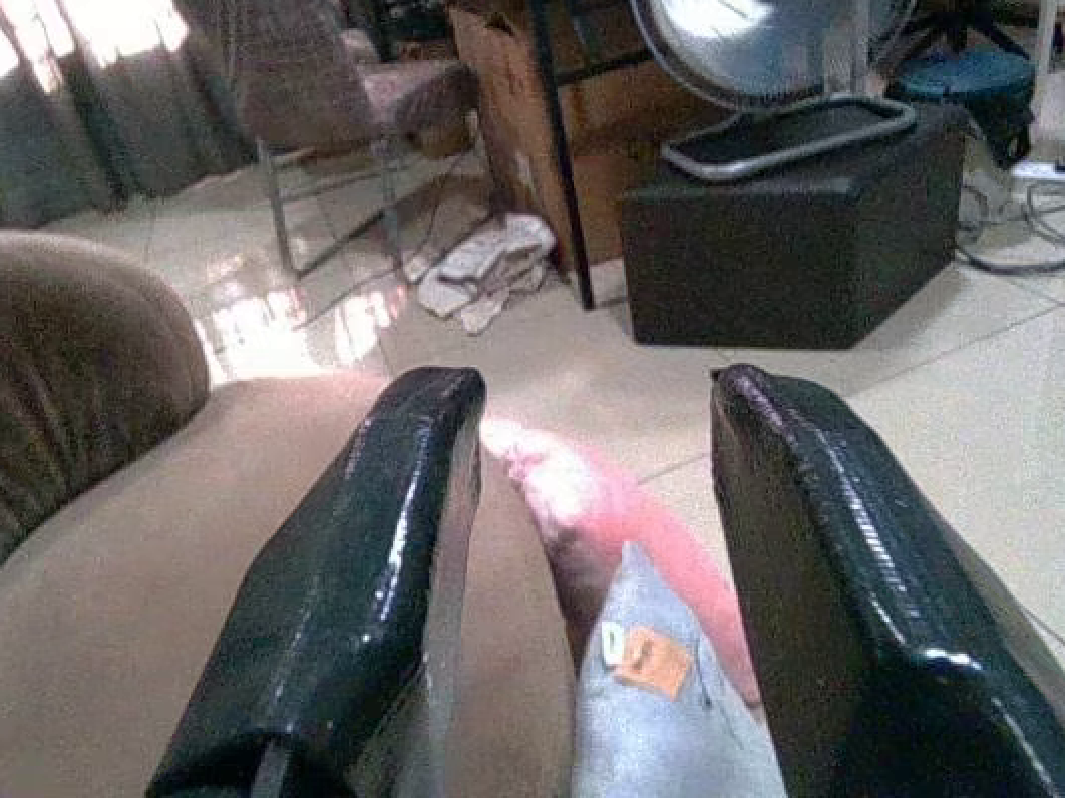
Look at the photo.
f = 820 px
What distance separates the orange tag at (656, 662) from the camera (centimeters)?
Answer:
54.5 centimeters.
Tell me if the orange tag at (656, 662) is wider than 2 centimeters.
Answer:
Yep.
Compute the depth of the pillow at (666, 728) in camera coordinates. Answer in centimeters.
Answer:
50.0 centimeters.
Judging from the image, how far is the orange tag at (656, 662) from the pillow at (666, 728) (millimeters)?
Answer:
51 millimeters.
